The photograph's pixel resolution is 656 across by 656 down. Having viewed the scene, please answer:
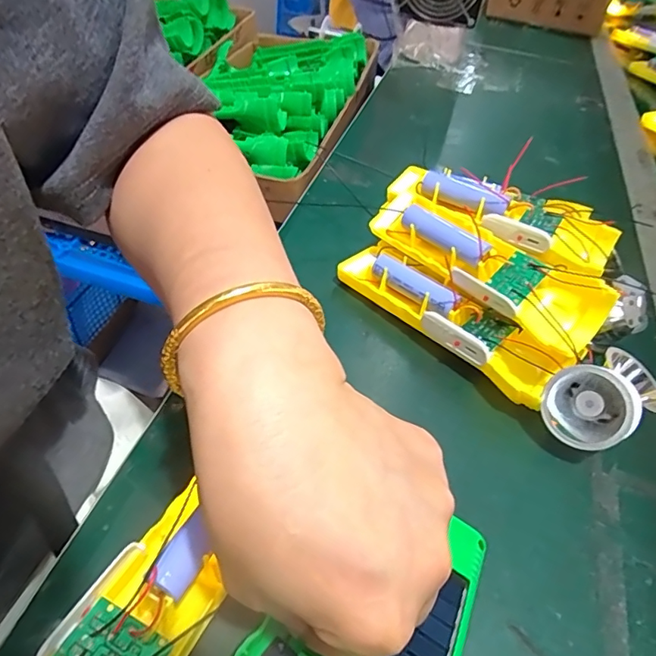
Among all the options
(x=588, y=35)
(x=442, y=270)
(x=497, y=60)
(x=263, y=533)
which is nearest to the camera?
(x=263, y=533)

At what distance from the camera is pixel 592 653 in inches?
8.64

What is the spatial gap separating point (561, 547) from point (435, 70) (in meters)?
0.656

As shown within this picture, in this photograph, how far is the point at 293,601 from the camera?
14.7 centimetres

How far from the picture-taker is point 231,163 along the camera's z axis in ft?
0.828

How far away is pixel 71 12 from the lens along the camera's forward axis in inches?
7.87

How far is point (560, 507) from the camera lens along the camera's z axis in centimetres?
26.7

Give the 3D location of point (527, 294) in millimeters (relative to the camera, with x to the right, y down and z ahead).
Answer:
(122, -21, 307)

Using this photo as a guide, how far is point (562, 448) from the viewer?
28.9cm

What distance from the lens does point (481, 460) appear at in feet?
0.929

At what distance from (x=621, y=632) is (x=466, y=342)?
0.519 feet

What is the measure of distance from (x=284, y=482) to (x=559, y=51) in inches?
36.66

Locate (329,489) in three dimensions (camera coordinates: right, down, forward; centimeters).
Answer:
(0.0, 4.7, 14.6)

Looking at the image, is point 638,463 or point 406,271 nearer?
point 638,463

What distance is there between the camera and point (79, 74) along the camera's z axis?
20.8 centimetres

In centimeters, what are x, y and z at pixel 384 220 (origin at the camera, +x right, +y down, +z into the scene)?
(4.1, -7.7, 36.1)

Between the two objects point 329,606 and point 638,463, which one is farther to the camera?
point 638,463

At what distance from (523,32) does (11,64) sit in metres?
0.924

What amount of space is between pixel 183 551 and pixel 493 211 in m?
0.294

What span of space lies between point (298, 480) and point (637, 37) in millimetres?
1061

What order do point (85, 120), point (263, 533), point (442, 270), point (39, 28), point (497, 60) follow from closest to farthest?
point (263, 533)
point (39, 28)
point (85, 120)
point (442, 270)
point (497, 60)

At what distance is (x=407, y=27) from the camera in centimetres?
71.7

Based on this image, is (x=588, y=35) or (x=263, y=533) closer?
(x=263, y=533)
